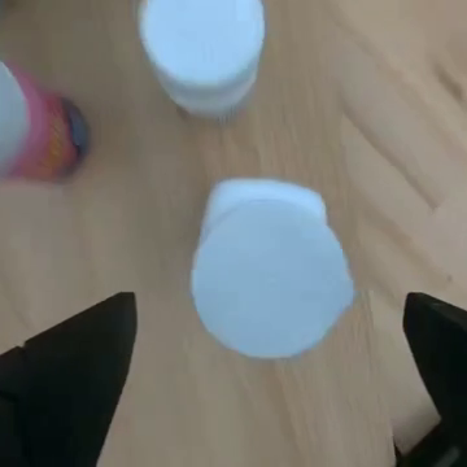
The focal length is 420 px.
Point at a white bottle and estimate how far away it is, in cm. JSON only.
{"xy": [203, 34], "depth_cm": 11.1}
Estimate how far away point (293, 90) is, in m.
0.180
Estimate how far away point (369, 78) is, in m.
0.222
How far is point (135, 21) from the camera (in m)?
0.176
